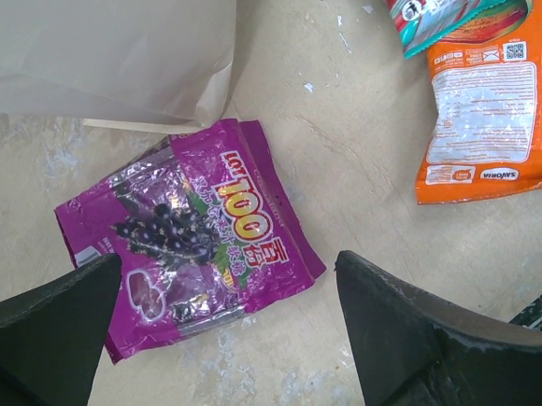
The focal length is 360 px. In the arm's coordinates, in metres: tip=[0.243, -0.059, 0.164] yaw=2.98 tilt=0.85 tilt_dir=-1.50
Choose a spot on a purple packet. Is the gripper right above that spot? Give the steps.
Purple packet: at (200, 223)
Going straight down, the gripper lands at: (269, 236)
Gap right in the picture ≈ -0.050 m
Gap up in the picture ≈ 0.006 m
Picture right, in the arm's axes = (cos(yaw), sin(yaw)) = (cos(2.98), sin(2.98)) = (-0.987, 0.161)
Picture up, in the arm's axes = (-sin(yaw), cos(yaw)) = (-0.161, -0.987)
Move = gap right · picture right + gap up · picture up = -0.050 · (-0.987, 0.161) + 0.006 · (-0.161, -0.987) = (0.048, -0.014) m
Goal = tip + move = (0.243, -0.059) + (0.048, -0.014) = (0.291, -0.073) m
Distance to move = √(0.048² + (-0.014)²) = 0.050 m
Lined up (within 0.02 m)? 0.050 ≥ 0.02, so no
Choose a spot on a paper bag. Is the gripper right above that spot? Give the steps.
Paper bag: at (132, 49)
Going straight down, the gripper lands at: (269, 236)
Gap right in the picture ≈ -0.065 m
Gap up in the picture ≈ 0.105 m
Picture right, in the arm's axes = (cos(yaw), sin(yaw)) = (cos(2.98), sin(2.98)) = (-0.987, 0.161)
Picture up, in the arm's axes = (-sin(yaw), cos(yaw)) = (-0.161, -0.987)
Move = gap right · picture right + gap up · picture up = -0.065 · (-0.987, 0.161) + 0.105 · (-0.161, -0.987) = (0.047, -0.114) m
Goal = tip + move = (0.243, -0.059) + (0.047, -0.114) = (0.290, -0.173) m
Distance to move = √(0.047² + (-0.114)²) = 0.123 m
Lined up (within 0.02 m)? 0.123 ≥ 0.02, so no
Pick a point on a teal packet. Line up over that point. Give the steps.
Teal packet: at (431, 4)
Going straight down, the gripper lands at: (269, 236)
Gap right in the picture ≈ 0.100 m
Gap up in the picture ≈ 0.146 m
Picture right, in the arm's axes = (cos(yaw), sin(yaw)) = (cos(2.98), sin(2.98)) = (-0.987, 0.161)
Picture up, in the arm's axes = (-sin(yaw), cos(yaw)) = (-0.161, -0.987)
Move = gap right · picture right + gap up · picture up = 0.100 · (-0.987, 0.161) + 0.146 · (-0.161, -0.987) = (-0.122, -0.128) m
Goal = tip + move = (0.243, -0.059) + (-0.122, -0.128) = (0.121, -0.187) m
Distance to move = √((-0.122)² + (-0.128)²) = 0.177 m
Lined up already (within 0.02 m)? 0.177 ≥ 0.02, so no
